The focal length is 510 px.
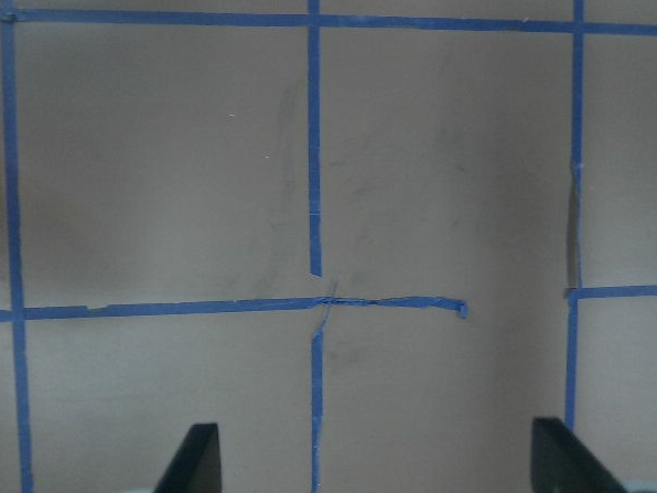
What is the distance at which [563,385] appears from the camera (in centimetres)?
47.5

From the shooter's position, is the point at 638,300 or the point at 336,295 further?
the point at 638,300

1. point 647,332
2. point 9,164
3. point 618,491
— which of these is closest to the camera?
point 618,491

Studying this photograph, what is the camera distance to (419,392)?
1.511ft

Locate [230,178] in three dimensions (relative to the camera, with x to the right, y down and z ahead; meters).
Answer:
(-0.081, -0.057, 0.427)

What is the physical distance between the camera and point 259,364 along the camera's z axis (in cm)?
44.2

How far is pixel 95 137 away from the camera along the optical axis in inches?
16.25

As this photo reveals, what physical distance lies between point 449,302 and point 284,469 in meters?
0.21

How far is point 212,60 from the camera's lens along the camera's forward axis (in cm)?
41.8

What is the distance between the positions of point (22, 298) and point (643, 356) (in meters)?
0.56

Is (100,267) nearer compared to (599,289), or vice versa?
(100,267)

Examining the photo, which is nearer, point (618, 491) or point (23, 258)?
point (618, 491)

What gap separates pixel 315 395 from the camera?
450 millimetres

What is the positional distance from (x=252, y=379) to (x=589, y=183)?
34.8 cm

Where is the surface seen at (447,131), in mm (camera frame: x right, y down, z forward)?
(103, -99, 443)

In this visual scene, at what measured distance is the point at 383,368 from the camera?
1.493ft

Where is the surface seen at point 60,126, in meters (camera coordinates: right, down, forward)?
(-0.214, -0.096, 0.409)

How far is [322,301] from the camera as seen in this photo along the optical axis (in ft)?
1.46

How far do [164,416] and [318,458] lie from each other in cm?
13.9

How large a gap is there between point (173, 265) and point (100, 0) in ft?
0.71

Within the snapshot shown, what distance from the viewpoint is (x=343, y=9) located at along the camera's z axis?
1.395ft

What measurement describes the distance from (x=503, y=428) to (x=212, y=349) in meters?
0.28

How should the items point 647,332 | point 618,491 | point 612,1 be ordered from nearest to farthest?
point 618,491, point 612,1, point 647,332
